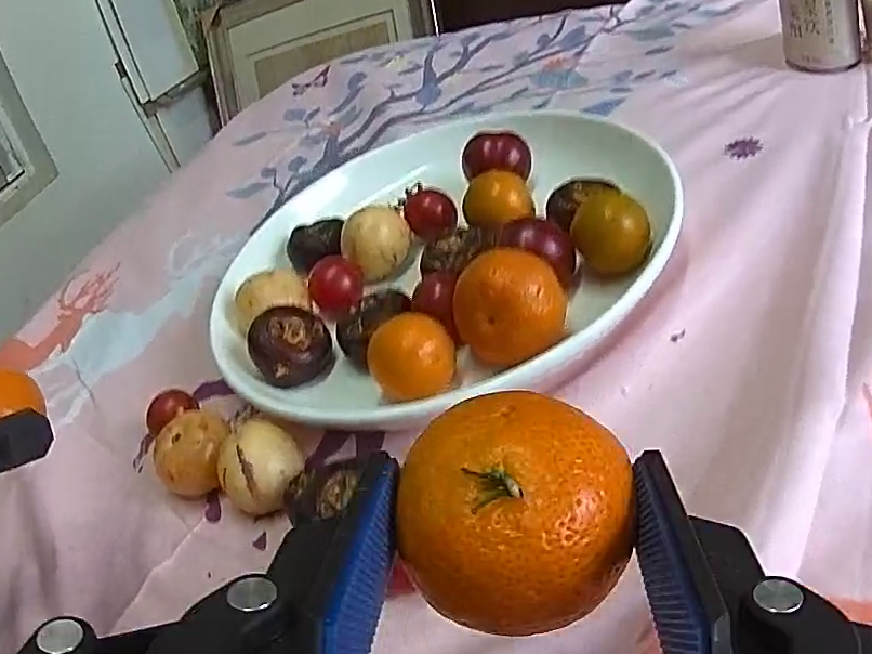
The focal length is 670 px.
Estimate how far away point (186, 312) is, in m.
0.406
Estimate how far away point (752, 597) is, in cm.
7.6
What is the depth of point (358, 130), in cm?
58.8
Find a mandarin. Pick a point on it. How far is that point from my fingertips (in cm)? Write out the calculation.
Where the fingertips would meet: pixel (524, 484), depth ≈ 12.9 cm
Mandarin: pixel (515, 511), depth ≈ 10.1 cm
Forward = object depth - fingertip depth = 10.1 - 12.9 = -2.8 cm
Right of the fingertips ≈ -0.2 cm
Down from the fingertips ≈ -0.4 cm
Total distance = √(forward² + right² + down²) = √((-2.8)² + (-0.2)² + (-0.4)²) = 2.8 cm
